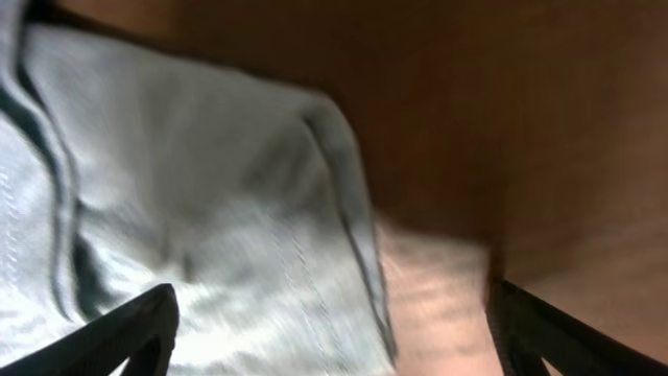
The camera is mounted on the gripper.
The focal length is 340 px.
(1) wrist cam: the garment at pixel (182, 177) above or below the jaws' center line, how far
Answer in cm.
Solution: up: 3.5cm
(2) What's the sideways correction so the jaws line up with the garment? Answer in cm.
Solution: left: 4.1cm
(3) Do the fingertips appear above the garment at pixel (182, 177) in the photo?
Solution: no
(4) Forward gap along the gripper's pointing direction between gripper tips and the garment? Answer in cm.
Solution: approx. 1.4cm
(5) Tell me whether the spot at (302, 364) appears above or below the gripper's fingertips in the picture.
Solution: below
